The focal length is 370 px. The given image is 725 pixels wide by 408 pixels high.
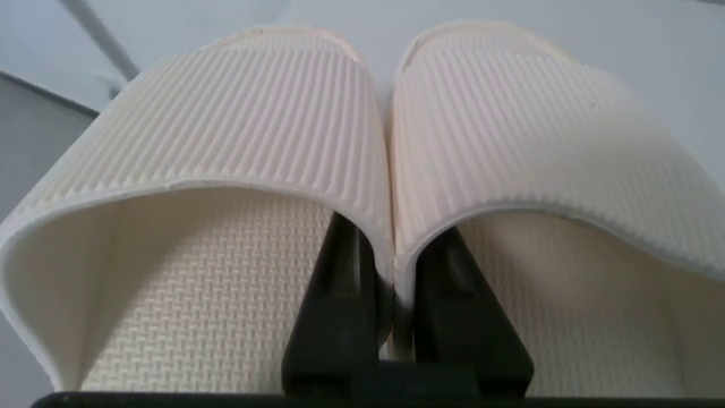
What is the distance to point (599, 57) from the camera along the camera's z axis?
0.297 m

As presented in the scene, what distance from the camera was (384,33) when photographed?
0.344 metres

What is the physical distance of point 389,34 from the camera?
34.2 cm

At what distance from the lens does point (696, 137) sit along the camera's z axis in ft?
0.819

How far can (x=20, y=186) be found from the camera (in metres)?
1.399

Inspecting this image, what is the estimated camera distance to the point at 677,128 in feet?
0.835
